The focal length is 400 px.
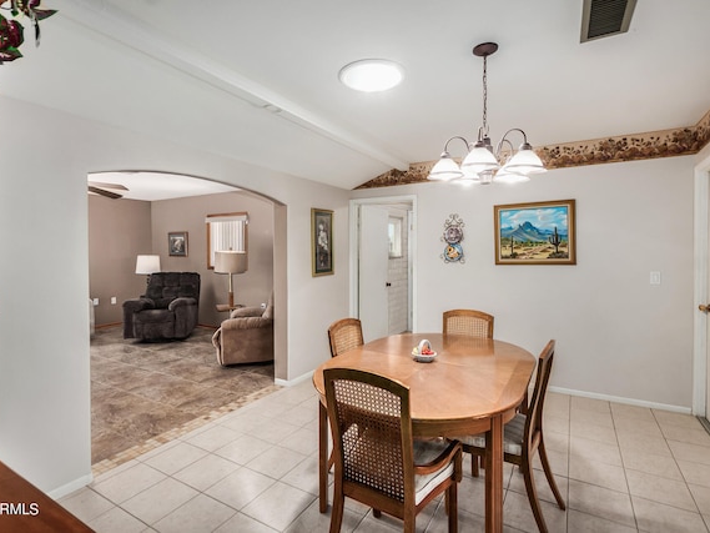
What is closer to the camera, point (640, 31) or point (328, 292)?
point (640, 31)

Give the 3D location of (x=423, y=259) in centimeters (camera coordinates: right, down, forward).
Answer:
(77, -8, 452)

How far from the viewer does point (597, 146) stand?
361cm

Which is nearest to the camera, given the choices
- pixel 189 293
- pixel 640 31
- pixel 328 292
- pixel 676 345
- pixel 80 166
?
pixel 640 31

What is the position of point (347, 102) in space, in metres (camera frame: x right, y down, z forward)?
(-0.05, -1.12, 2.74)

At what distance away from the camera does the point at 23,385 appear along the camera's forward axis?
6.85 ft

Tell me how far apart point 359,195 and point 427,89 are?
2.51m

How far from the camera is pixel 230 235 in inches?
268

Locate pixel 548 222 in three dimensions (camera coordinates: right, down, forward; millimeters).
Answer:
(1849, -417, 3837)

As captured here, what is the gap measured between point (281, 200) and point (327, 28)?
227 centimetres

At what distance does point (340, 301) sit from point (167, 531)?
3.12 meters

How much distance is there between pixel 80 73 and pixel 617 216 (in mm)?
4068

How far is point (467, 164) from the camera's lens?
202 centimetres

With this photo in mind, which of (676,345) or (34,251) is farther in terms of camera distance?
(676,345)

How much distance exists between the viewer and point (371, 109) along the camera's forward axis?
9.39ft

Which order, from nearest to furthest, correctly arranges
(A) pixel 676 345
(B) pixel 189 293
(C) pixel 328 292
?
(A) pixel 676 345 → (C) pixel 328 292 → (B) pixel 189 293

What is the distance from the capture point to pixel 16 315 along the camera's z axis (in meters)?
2.06

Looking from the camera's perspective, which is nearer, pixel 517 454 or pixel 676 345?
pixel 517 454

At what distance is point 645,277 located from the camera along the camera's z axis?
3497 millimetres

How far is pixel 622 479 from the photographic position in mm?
2422

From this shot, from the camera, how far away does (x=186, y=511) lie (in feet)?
7.00

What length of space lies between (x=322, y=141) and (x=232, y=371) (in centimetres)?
275

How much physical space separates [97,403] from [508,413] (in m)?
3.48
